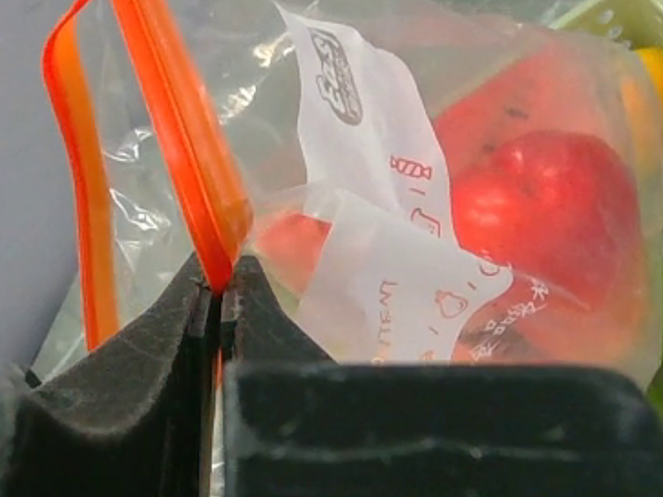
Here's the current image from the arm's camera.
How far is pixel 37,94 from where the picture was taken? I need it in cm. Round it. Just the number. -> 63
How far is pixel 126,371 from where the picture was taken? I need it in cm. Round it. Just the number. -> 9
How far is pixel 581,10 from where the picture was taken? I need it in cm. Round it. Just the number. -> 37
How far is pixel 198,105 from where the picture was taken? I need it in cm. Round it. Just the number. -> 13
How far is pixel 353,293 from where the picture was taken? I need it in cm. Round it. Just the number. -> 18
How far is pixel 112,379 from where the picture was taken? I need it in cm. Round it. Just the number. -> 9
